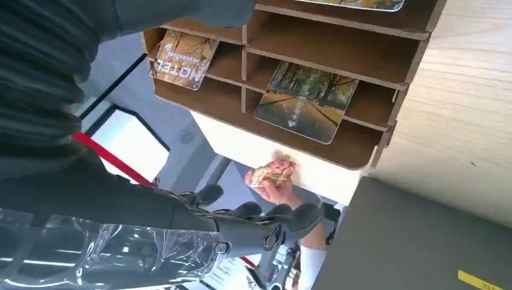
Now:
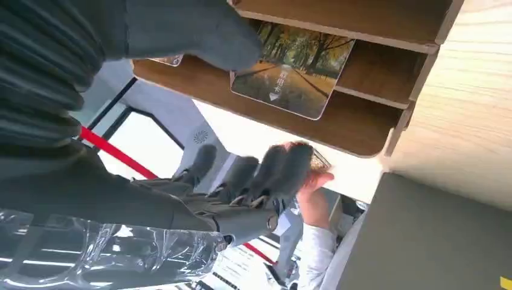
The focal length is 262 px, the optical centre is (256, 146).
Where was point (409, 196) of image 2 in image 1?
[383, 198]
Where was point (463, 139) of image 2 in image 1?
[428, 148]
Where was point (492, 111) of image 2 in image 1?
[450, 125]
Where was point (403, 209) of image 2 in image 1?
[377, 210]
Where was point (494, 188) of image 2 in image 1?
[454, 192]
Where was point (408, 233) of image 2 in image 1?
[380, 231]
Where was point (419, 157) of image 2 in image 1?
[392, 164]
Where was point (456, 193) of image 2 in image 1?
[423, 197]
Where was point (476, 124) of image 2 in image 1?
[438, 136]
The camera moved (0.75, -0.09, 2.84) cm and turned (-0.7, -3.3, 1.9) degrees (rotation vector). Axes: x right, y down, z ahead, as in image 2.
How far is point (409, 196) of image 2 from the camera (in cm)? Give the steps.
Match in image 1: (383, 198)
Lens distortion: small
Corrected for the turn = (383, 198) rotated by (0.7, 3.3, -1.9) degrees = (404, 192)
Parallax in x = 404 - 409 = -5 px, too small to triangulate
Estimated depth ≈ 36.7 cm
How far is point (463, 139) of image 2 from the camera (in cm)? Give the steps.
Match in image 1: (428, 148)
Lens distortion: small
Corrected for the turn = (428, 148) rotated by (0.7, 3.3, -1.9) degrees = (450, 139)
Parallax in x = 450 - 463 = -13 px
Pixels from centre = 450 - 256 = 194 px
Depth = (focal length × move right - pixels from centre × move ahead) / parallax = (262 × 0.75 - 194 × 2.84) / (-13) = (196.5 - 550.96) / (-13) = -354.46 / (-13) = 27.3 cm
